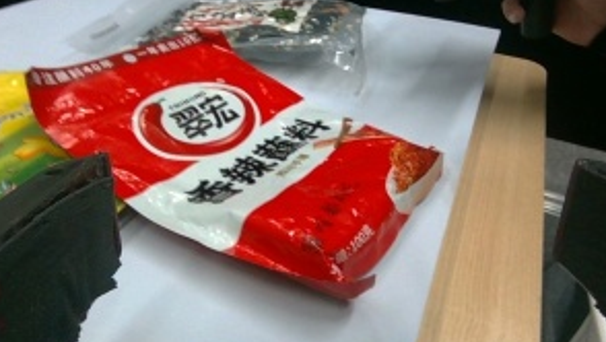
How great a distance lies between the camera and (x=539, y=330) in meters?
0.217

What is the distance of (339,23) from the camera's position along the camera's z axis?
37.9 centimetres

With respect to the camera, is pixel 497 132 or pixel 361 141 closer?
pixel 361 141

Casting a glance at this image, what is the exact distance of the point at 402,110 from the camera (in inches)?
13.27

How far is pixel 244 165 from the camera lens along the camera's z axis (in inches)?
9.93

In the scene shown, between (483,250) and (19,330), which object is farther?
(483,250)

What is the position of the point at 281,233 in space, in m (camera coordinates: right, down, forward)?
(-0.010, 0.027, 0.194)

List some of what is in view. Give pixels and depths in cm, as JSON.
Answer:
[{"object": "red pouch", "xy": [219, 147], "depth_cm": 26.1}]

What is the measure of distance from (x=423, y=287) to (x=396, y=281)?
0.012m

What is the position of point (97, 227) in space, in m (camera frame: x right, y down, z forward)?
(-0.036, 0.010, 0.078)

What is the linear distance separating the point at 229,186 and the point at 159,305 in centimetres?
7.0

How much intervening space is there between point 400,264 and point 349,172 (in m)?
0.053

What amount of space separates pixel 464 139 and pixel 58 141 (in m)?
0.254

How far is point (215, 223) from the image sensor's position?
207 millimetres

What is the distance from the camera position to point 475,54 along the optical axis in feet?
1.421

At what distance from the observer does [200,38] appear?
1.086 feet

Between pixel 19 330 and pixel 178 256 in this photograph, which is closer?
pixel 19 330

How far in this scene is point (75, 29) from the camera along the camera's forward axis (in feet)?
1.422
